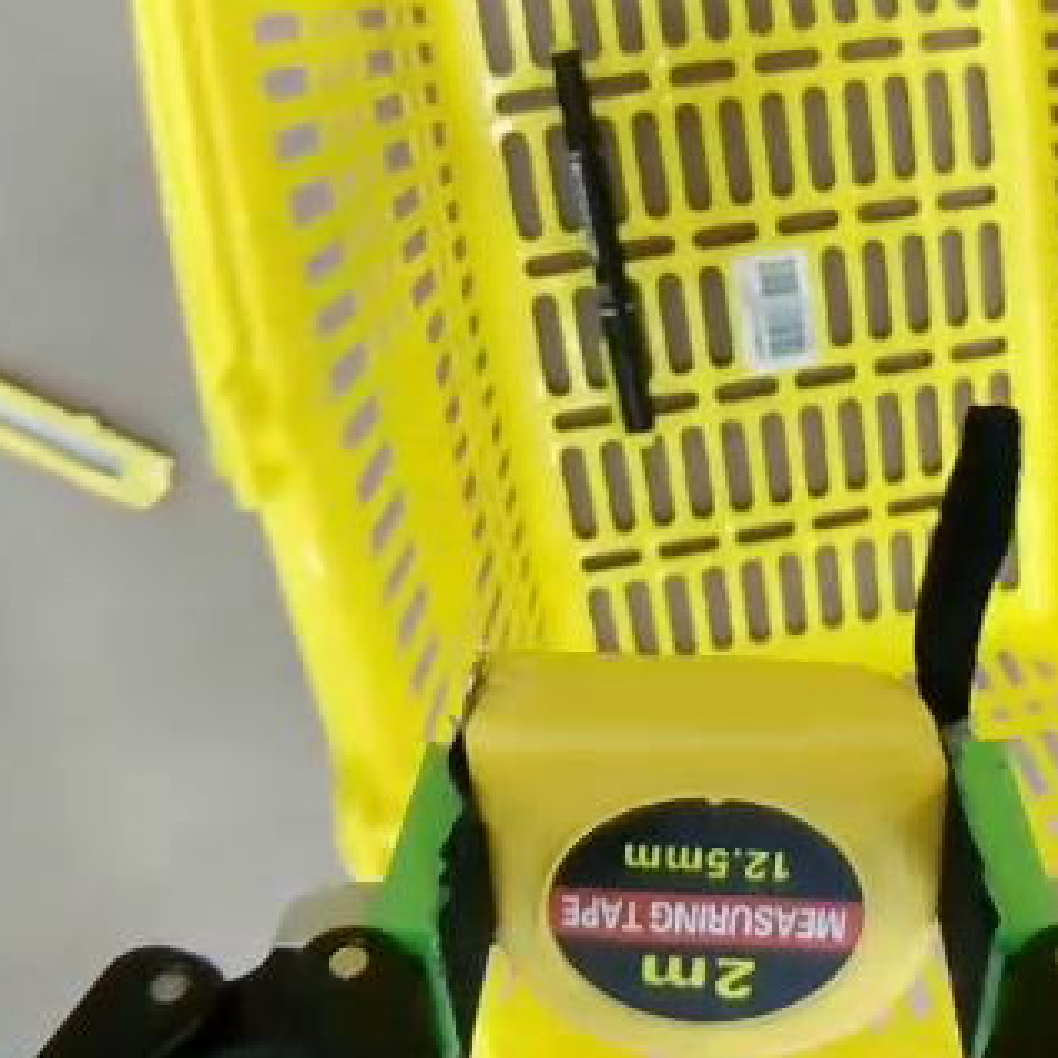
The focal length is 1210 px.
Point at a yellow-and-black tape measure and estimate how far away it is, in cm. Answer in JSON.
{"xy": [706, 880], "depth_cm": 12.7}
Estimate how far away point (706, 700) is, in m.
0.133
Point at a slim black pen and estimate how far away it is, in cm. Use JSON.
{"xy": [603, 247], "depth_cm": 37.6}
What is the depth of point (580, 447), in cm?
40.6
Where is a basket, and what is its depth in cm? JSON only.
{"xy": [301, 294], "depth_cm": 21.8}
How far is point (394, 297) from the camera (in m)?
0.278
